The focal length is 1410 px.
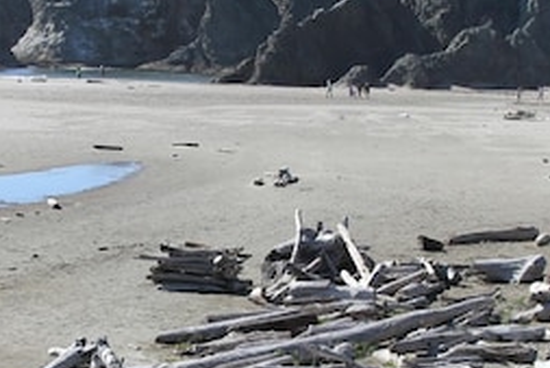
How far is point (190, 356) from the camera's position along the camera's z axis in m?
16.0

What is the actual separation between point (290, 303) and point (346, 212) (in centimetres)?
1069

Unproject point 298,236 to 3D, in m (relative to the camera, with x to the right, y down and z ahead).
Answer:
(0.35, 0.77, 20.73)

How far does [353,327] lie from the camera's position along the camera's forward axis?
1646 centimetres

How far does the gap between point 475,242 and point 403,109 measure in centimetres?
4895

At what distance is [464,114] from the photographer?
69.7 metres

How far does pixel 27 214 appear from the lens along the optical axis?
28440 mm

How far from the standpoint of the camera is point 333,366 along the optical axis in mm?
14735

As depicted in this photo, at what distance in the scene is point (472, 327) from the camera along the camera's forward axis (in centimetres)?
1659

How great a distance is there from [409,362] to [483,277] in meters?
5.46

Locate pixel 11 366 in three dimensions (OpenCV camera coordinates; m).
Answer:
(-2.99, 2.08, 15.91)

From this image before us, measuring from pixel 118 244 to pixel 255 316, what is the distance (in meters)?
7.77

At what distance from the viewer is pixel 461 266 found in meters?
20.7

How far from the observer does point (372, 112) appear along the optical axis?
70724 millimetres

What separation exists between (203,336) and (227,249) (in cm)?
637

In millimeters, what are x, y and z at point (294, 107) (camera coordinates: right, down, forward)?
(1015, -3977, 74162)

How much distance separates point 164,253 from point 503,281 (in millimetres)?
5481

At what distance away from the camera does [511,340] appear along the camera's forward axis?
1613cm
